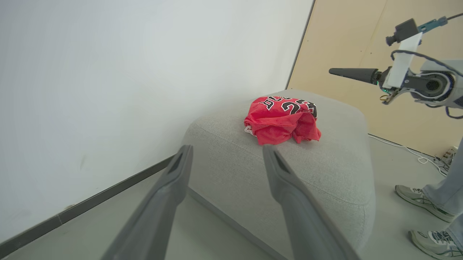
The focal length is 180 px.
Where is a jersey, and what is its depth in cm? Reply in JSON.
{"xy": [281, 118], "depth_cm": 42.5}
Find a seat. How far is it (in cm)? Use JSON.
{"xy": [325, 170], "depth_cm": 40.6}
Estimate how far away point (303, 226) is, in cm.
6.5
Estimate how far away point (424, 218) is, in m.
0.788
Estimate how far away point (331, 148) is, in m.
0.477
